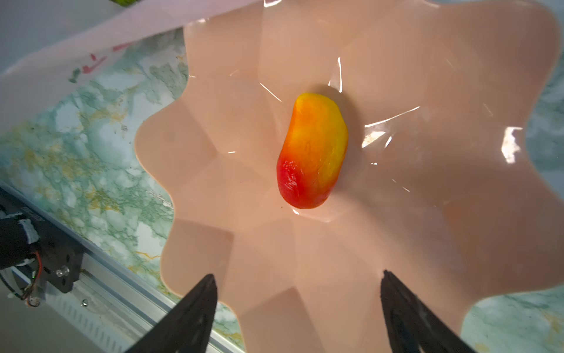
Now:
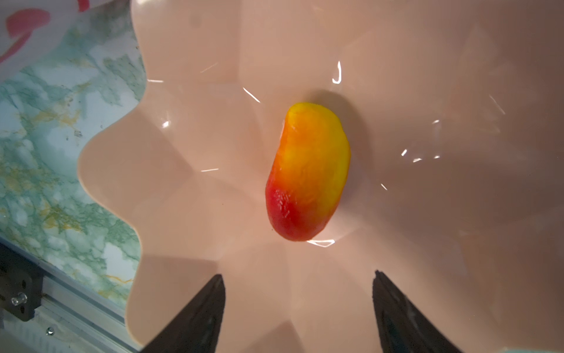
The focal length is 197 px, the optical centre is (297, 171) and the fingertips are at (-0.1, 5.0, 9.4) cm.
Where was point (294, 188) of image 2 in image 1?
[300, 159]
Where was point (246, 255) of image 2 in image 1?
[258, 228]
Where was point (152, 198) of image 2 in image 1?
[185, 172]
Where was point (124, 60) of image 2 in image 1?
[166, 68]
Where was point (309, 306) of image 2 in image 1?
[313, 276]
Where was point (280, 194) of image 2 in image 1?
[288, 164]
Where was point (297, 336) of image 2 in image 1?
[302, 302]
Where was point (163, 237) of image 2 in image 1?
[192, 205]
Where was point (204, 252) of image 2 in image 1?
[223, 222]
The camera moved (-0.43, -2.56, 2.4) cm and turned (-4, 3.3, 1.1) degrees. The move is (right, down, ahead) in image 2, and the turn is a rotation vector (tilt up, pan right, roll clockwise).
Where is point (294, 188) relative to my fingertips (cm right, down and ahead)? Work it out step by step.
Same point in image 1: (300, 159)
Lens distortion: small
With the camera's turn undone = (300, 159) rotated by (4, -3.3, -1.1) degrees = (288, 145)
Disparity in y = 145 - 188 = -43 px
Pixels from centre = 145 - 171 = -26 px
Depth = (focal length * move down - pixels from centre * move ahead) / disparity = (197 * (-2.56) - (-26) * 2.4) / (-43) = (-504.32 - (-62.4)) / (-43) = -441.92 / (-43) = 10.3 cm
Right of the camera = (x - centre x) * depth / focal length = (294 - 297) * 10.3 / 197 = -0.2 cm
Down from the camera = (y - centre y) * depth / focal length = (188 - 171) * 10.3 / 197 = 0.9 cm
From the fingertips = (right, down, depth) - fingertips = (-0.2, 0.9, 10.3) - (-0.1, 5.0, 9.4) = (-0.1, -4.1, 0.9) cm
Is that point where the fingertips would close? no
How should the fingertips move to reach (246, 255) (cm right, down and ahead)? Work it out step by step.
Same point in image 1: (258, 228)
Lens distortion: small
With the camera's turn undone = (258, 228) rotated by (4, -3.3, -1.1) degrees = (248, 215)
Disparity in y = 215 - 255 = -40 px
Pixels from centre = 215 - 171 = 44 px
Depth = (focal length * move down - pixels from centre * move ahead) / disparity = (197 * (-2.56) - 44 * 2.4) / (-40) = (-504.32 - 105.6) / (-40) = -609.92 / (-40) = 15.2 cm
Right of the camera: about -4.0 cm
Down from the camera: about 6.1 cm
From the fingertips = (right, down, depth) - fingertips = (-4.0, 6.1, 15.2) - (-0.1, 5.0, 9.4) = (-3.9, 1.1, 5.8) cm
Is that point where the fingertips would close? no
